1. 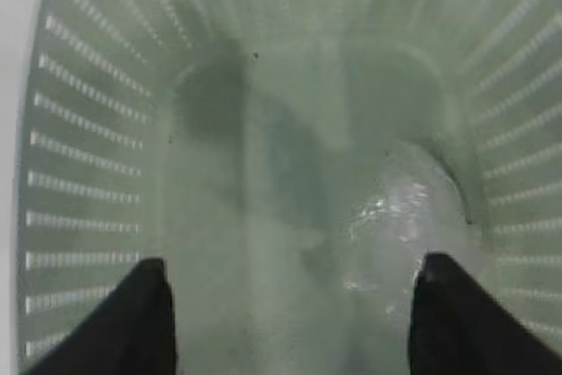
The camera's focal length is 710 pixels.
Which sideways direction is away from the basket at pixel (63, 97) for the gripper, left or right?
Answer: right
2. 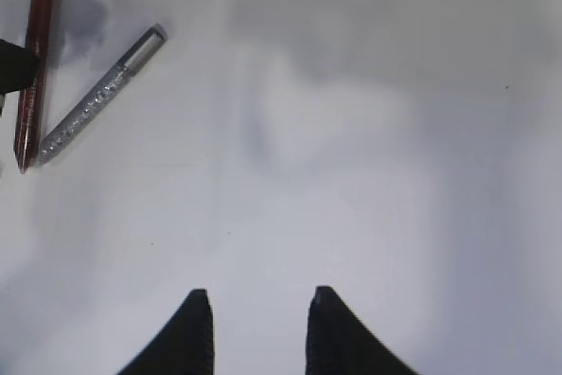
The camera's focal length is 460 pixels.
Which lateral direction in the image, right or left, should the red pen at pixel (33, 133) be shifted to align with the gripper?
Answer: right
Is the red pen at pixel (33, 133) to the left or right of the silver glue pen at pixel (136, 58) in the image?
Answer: left
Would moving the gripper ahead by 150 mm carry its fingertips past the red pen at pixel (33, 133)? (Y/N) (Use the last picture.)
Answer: N
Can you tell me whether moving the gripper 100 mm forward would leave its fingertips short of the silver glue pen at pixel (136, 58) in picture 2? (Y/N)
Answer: Y
